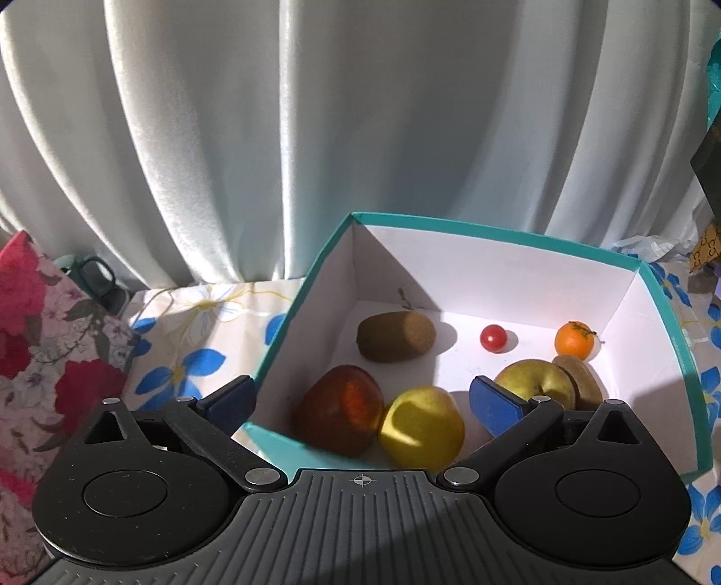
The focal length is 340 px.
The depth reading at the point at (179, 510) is 1.9 inches.
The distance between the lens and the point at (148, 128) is 9.0 inches.
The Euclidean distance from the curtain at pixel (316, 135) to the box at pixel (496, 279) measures 8.2 inches.
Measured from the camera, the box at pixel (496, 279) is 11.7 inches away.
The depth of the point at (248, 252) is 14.3 inches.
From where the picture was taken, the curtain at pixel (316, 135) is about 10.6 inches away.
